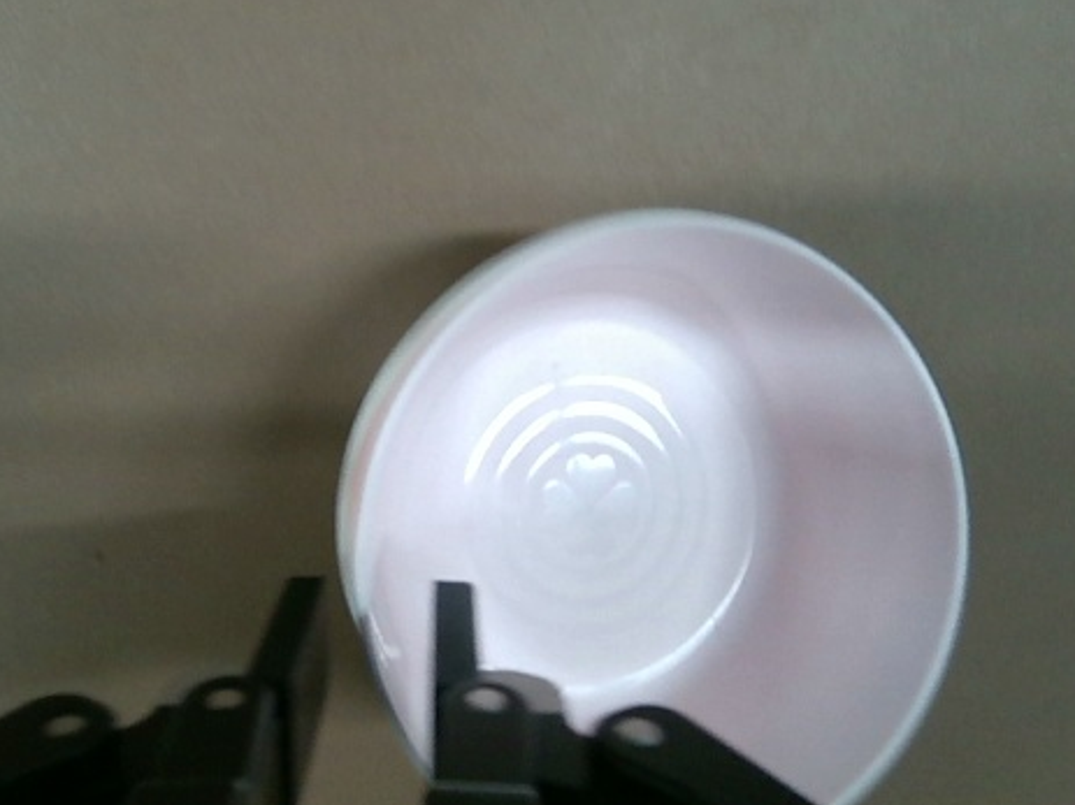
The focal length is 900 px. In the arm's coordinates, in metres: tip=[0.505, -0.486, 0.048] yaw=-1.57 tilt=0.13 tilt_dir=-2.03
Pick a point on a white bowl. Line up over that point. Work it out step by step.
White bowl: pixel (655, 430)
Going straight down, the gripper lands at: (377, 661)
Error right in the picture ≈ 0.063 m
Error up in the picture ≈ 0.034 m
Picture right, in the arm's axes = (cos(yaw), sin(yaw)) = (cos(-1.57), sin(-1.57)) = (0.001, -1.000)
Picture up, in the arm's axes = (-sin(yaw), cos(yaw)) = (1.000, 0.001)
Move = error right * picture right + error up * picture up = 0.063 * (0.001, -1.000) + 0.034 * (1.000, 0.001) = (0.034, -0.063) m
New position = tip + move = (0.505, -0.486) + (0.034, -0.063) = (0.539, -0.549) m
Distance to move = sqrt(0.034^2 + (-0.063)^2) = 0.072 m
Lined up already (within 0.02 m)? 0.072 >= 0.02, so no
